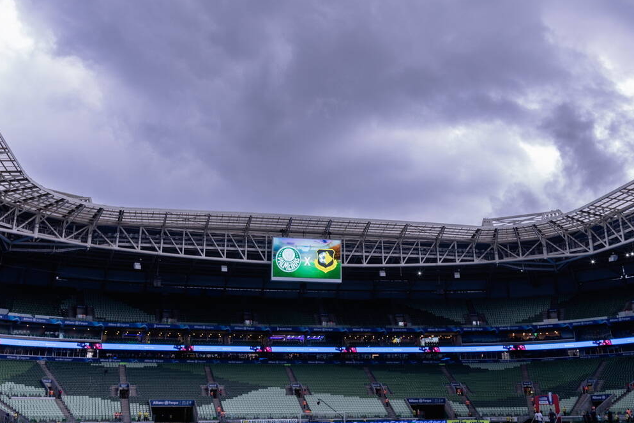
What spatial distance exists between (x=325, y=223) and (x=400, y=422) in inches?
862

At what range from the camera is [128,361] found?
65.2 meters

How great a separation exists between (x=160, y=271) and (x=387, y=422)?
3112cm

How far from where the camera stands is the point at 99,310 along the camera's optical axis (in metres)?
66.3

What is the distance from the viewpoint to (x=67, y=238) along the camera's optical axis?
170 ft

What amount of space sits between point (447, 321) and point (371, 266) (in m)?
20.1

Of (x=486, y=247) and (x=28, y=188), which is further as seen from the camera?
(x=486, y=247)

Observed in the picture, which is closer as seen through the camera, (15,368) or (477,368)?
(15,368)

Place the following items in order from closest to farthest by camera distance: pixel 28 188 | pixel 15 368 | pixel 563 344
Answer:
pixel 28 188 < pixel 15 368 < pixel 563 344

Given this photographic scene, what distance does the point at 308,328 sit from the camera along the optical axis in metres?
70.7

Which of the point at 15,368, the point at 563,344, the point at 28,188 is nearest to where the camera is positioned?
the point at 28,188

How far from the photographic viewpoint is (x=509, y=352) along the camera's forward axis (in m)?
72.3

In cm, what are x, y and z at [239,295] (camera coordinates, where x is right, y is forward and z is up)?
(-990, 7320, -1068)

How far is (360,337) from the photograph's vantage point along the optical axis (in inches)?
2891

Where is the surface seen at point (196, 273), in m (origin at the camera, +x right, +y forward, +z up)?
(-14.69, 70.43, -7.54)

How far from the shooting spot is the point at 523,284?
7567 cm

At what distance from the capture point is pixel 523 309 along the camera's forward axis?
2893 inches

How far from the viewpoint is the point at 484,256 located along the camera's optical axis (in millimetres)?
64521

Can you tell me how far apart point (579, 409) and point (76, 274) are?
57.5m

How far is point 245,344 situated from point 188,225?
21398 millimetres

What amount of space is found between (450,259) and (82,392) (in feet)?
131

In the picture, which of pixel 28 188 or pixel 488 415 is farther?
pixel 488 415

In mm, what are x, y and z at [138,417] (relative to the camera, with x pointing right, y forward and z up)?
(-17236, 55793, -19860)
